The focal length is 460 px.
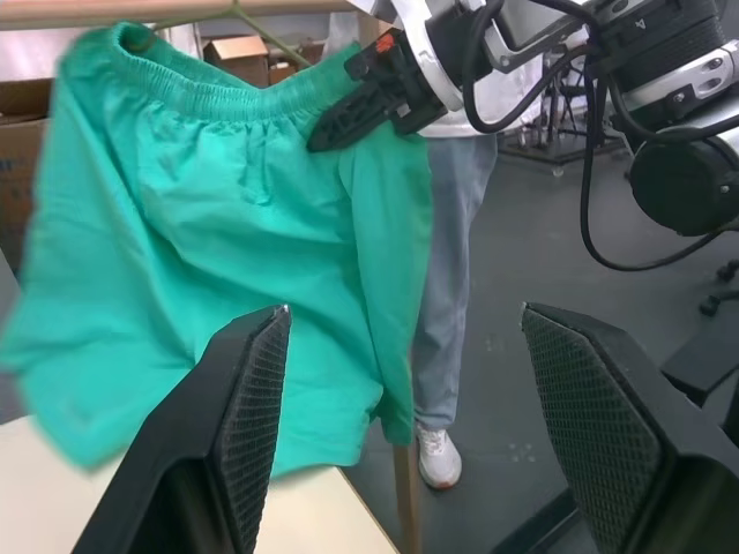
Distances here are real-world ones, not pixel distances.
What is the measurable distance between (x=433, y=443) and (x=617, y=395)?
114.6cm

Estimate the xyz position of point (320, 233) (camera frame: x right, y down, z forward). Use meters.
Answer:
(-0.038, -0.035, 0.357)

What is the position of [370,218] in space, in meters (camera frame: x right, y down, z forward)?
(0.001, -0.044, 0.332)

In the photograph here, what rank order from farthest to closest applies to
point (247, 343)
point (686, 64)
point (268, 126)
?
point (268, 126) → point (686, 64) → point (247, 343)

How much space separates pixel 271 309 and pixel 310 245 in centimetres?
26.7

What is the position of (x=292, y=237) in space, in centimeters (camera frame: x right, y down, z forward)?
(-5.8, -3.2, 35.1)

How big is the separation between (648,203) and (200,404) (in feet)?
1.016

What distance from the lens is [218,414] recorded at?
0.065m

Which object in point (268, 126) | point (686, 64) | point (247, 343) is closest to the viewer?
point (247, 343)

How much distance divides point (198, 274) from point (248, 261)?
0.140 ft

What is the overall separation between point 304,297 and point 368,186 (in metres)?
0.108

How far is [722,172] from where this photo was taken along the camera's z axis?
0.817 feet

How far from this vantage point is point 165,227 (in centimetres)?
33.9

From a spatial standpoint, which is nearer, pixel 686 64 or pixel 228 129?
pixel 686 64

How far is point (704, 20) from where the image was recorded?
0.772ft

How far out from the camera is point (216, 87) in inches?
13.04

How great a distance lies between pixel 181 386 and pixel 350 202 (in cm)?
28.3

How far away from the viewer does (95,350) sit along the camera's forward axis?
1.167ft

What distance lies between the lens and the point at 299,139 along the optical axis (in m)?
0.331

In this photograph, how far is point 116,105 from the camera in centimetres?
32.7

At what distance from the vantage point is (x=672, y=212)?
0.279 m

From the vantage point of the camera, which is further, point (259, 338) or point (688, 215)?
point (688, 215)
